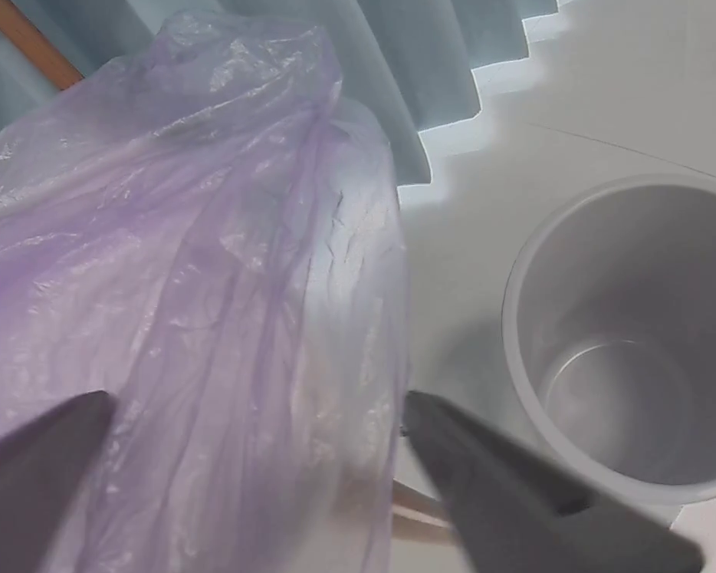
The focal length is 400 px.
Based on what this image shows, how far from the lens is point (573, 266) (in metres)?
0.35

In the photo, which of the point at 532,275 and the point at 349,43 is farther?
the point at 349,43

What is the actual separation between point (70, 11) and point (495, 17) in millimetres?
723

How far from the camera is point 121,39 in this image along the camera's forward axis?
12.12 inches

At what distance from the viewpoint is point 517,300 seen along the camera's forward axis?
282 millimetres

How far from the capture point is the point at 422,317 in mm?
572

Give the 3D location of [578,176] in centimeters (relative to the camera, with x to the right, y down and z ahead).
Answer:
(34.6, -15.2, 58.3)

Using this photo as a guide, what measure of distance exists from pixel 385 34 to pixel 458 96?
0.576 feet

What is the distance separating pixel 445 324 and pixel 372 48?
14.79 inches

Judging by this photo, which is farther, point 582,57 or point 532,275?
point 582,57

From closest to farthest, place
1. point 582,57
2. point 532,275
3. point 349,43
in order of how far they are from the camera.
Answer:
point 532,275
point 349,43
point 582,57

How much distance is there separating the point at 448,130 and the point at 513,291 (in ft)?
1.82

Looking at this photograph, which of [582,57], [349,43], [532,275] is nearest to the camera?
[532,275]

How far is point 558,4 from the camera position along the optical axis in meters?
0.81

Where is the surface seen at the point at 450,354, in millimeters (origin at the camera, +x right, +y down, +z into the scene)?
(119, 87, 529)

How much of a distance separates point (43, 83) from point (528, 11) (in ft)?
3.15

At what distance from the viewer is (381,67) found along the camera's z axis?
1.594ft

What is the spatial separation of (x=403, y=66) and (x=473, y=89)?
0.14 metres

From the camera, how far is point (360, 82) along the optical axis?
50.6 cm

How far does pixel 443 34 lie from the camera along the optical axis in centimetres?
55.9

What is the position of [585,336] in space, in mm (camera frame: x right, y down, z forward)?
(261, 63, 451)

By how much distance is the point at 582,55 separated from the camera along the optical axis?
2.291 ft
